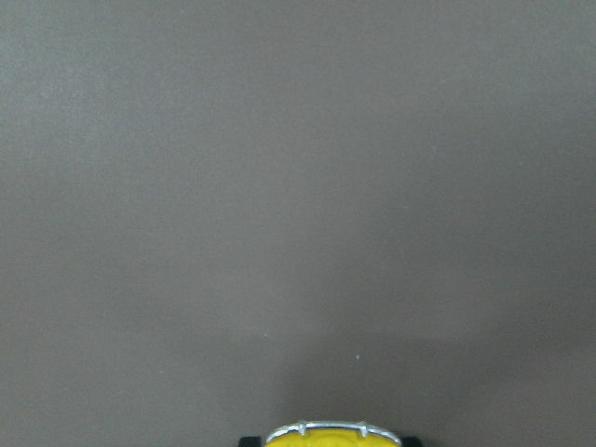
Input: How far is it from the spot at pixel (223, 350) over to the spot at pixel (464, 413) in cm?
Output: ~9.5 centimeters
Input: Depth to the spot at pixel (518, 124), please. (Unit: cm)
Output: ~16.5 centimeters
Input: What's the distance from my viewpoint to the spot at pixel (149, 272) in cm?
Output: ~17.3 centimeters
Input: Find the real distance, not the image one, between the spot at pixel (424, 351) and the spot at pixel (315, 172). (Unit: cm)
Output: ~8.0 centimeters
